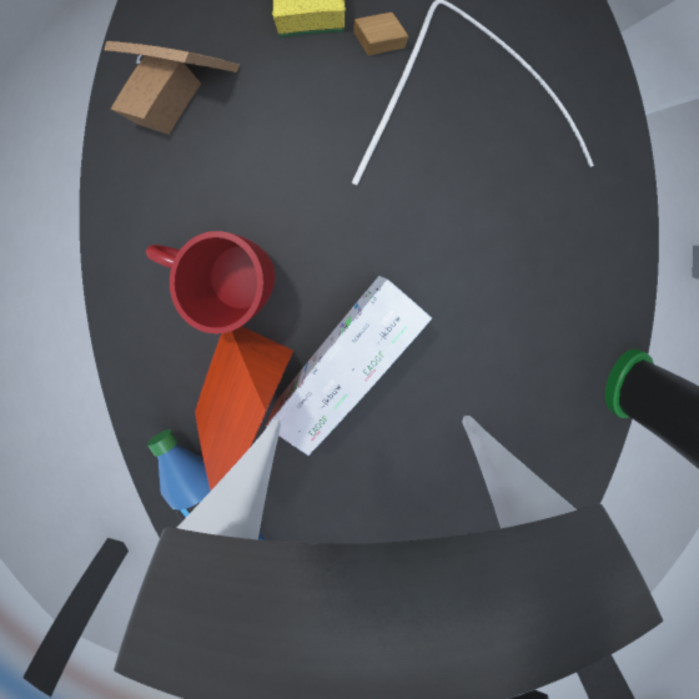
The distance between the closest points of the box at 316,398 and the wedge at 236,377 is 0.5 cm.
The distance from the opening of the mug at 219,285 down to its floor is 6.3 cm.
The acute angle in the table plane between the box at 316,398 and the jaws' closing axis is 50 deg.
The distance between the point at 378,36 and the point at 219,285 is 27.3 cm.
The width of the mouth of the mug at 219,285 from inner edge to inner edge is 6.4 cm.
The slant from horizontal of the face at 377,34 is 2 deg.
